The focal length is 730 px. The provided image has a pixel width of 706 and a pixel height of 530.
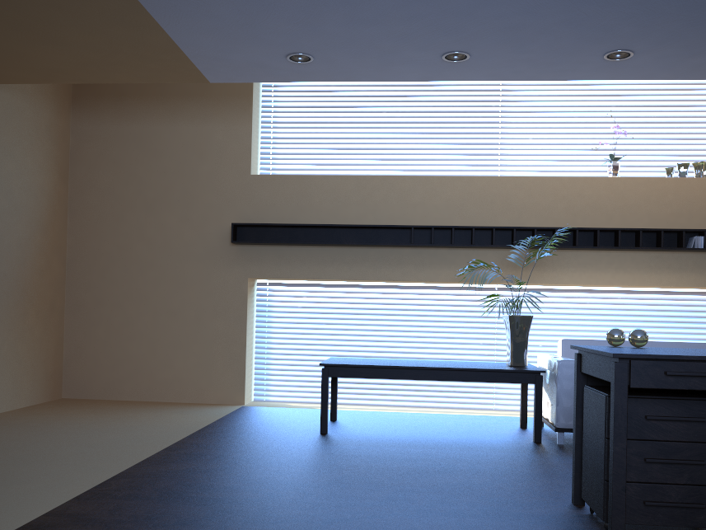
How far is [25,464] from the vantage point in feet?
15.3

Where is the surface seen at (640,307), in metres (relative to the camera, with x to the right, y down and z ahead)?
(3.14, 0.47, 8.02)

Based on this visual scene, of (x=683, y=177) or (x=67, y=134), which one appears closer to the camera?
(x=683, y=177)

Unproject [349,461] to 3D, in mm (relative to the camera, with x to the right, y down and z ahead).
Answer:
(-23, 1379, 5074)

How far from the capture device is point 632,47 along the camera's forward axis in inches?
214

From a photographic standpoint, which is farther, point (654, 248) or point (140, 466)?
point (654, 248)

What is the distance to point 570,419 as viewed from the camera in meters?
5.96

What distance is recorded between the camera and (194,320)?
804 centimetres

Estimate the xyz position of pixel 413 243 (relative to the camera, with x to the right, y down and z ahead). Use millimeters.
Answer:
(631, -222, 7701)

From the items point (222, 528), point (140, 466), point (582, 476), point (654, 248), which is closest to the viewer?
point (222, 528)

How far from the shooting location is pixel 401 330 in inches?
323

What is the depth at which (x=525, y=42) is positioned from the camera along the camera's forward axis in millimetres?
5385

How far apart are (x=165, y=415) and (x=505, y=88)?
5079 millimetres

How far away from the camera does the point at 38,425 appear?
20.3ft

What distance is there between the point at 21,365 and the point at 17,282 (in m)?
0.84

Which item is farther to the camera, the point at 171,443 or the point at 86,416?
the point at 86,416

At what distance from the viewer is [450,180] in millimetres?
7912

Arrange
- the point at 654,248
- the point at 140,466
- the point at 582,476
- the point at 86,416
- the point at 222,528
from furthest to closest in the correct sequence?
the point at 654,248 > the point at 86,416 > the point at 140,466 > the point at 582,476 > the point at 222,528

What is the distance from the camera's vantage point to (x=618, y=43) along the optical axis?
5.36 metres

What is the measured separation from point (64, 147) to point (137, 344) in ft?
7.71

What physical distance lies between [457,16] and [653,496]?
10.5 feet

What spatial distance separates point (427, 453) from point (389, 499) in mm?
1417

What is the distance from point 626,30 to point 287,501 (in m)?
3.85
